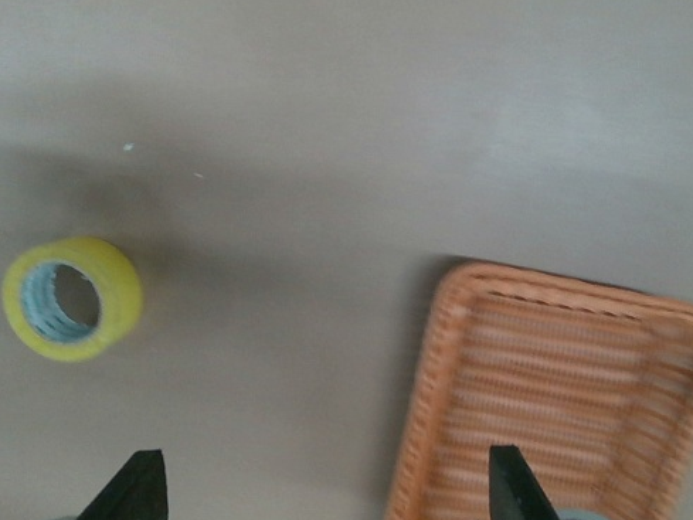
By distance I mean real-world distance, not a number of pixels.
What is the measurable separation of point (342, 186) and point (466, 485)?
0.32 m

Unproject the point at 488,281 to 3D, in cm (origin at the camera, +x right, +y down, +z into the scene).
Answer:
(11.8, 1.8, 45.3)

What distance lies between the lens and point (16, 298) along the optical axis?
19.68 inches

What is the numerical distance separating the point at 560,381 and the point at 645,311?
0.361ft

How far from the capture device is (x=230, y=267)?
1.699 feet

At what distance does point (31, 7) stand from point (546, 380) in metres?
0.57

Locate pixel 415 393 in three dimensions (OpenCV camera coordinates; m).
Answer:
(0.060, 0.114, 0.470)

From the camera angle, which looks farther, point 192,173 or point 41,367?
point 41,367

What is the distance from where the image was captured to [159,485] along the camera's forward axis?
0.486ft

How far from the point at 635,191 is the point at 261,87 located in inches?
13.46

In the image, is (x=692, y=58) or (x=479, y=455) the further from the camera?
(x=479, y=455)

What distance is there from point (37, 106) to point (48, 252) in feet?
0.45

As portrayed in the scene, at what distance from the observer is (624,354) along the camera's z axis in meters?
0.50

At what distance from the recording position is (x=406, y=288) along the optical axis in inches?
19.89

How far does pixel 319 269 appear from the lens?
1.670ft

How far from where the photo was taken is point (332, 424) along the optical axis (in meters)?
0.54

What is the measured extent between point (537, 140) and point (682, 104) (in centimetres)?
12.5

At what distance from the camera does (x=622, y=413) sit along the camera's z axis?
51.0cm

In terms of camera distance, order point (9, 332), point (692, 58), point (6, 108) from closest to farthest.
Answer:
point (692, 58), point (6, 108), point (9, 332)

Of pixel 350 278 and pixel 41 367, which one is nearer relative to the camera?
pixel 350 278

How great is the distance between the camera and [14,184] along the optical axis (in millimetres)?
525

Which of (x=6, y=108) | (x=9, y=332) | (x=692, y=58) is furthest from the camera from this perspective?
(x=9, y=332)

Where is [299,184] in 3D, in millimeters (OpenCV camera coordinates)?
(-42, -68, 496)
